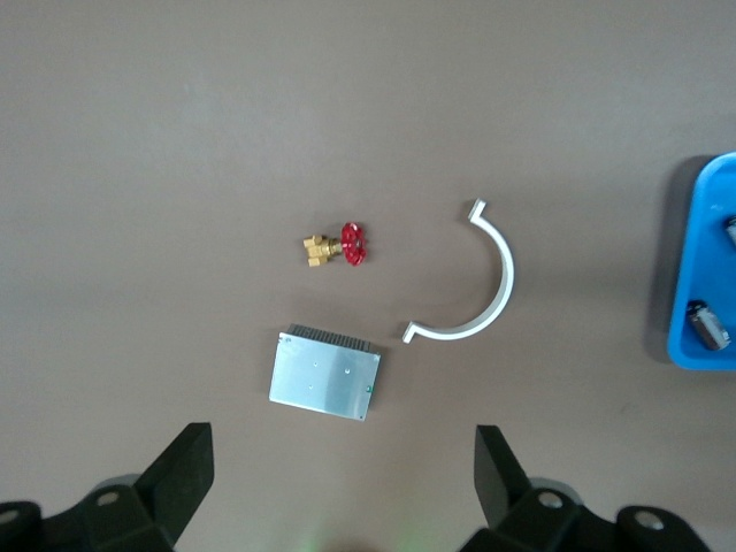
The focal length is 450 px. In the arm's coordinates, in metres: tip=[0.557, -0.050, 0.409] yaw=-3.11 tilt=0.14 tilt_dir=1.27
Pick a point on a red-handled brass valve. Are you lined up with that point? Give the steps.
Red-handled brass valve: at (320, 247)
Where the gripper would land: (378, 257)
Gap right in the picture ≈ -0.070 m
Gap up in the picture ≈ 0.018 m
Picture right, in the arm's axes = (cos(yaw), sin(yaw)) = (cos(-3.11), sin(-3.11)) = (-1.000, -0.032)
Picture up, in the arm's axes = (-sin(yaw), cos(yaw)) = (0.032, -1.000)
Move = gap right × picture right + gap up × picture up = -0.070 × (-1.000, -0.032) + 0.018 × (0.032, -1.000) = (0.071, -0.016) m
Target = tip + move = (0.557, -0.050) + (0.071, -0.016) = (0.628, -0.066) m
Distance to move = √(0.071² + (-0.016)²) = 0.073 m
Lined up (within 0.02 m)? 0.073 ≥ 0.02, so no
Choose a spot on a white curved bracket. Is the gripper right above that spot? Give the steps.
White curved bracket: at (445, 334)
Where the gripper would land: (378, 257)
Gap right in the picture ≈ 0.084 m
Gap up in the picture ≈ -0.096 m
Picture right, in the arm's axes = (cos(yaw), sin(yaw)) = (cos(-3.11), sin(-3.11)) = (-1.000, -0.032)
Picture up, in the arm's axes = (-sin(yaw), cos(yaw)) = (0.032, -1.000)
Move = gap right × picture right + gap up × picture up = 0.084 × (-1.000, -0.032) + (-0.096) × (0.032, -1.000) = (-0.087, 0.093) m
Target = tip + move = (0.557, -0.050) + (-0.087, 0.093) = (0.470, 0.043) m
Distance to move = √((-0.087)² + 0.093²) = 0.127 m
Lined up (within 0.02 m)? 0.127 ≥ 0.02, so no
